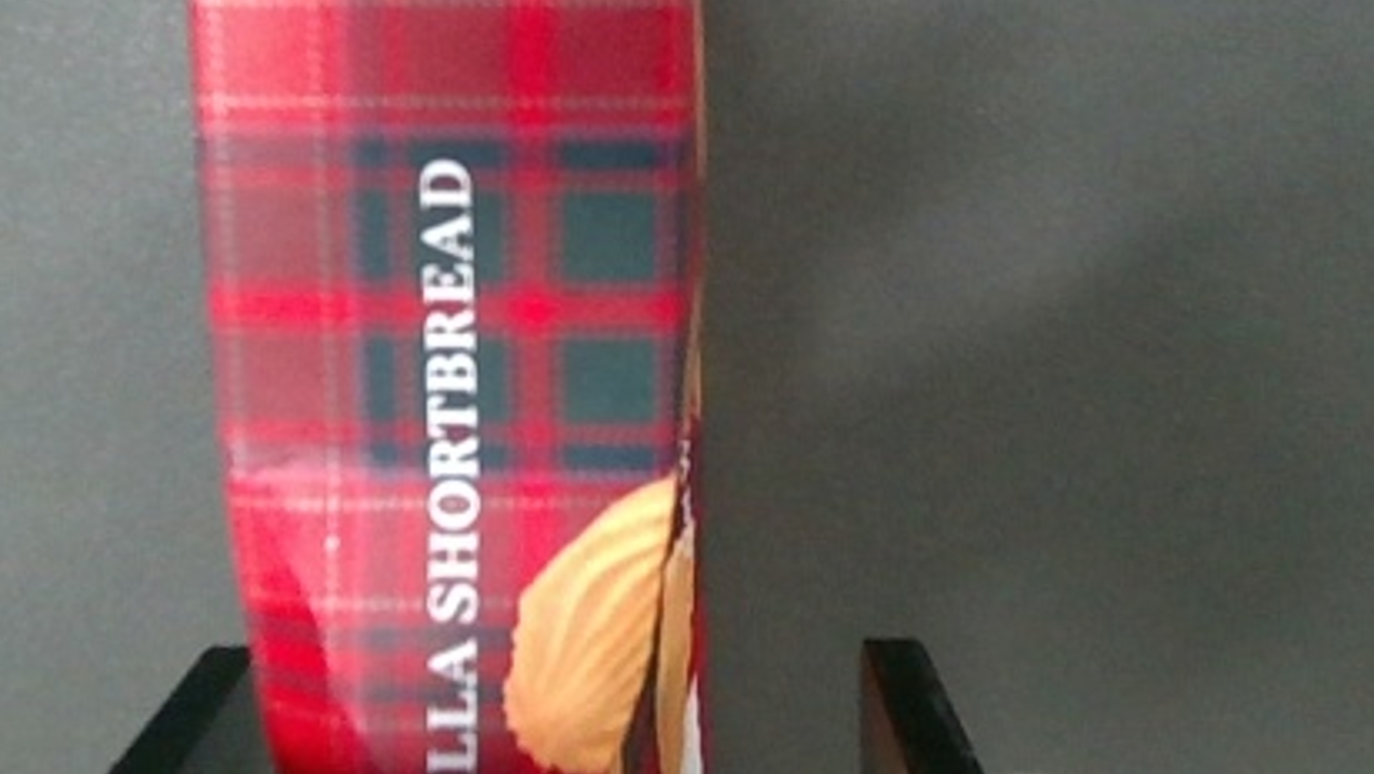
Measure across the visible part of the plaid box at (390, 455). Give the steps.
Real span ≈ 3.9 cm
Edge pixels: (226, 461), (679, 447)
Span in the image = √((679 − 226)² + (461 − 447)²) = 453 px
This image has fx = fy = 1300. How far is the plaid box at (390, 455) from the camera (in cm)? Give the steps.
Distance from the camera = focal length × real span / span in the image = 1300 × 3.9 / 453 = 11.2 cm
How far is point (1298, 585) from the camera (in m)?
0.22
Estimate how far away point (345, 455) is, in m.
0.11
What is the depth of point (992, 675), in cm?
22.4
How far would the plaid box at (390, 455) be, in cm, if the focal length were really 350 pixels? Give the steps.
Distance from the camera = focal length × real span / span in the image = 350 × 3.9 / 453 = 3.0 cm
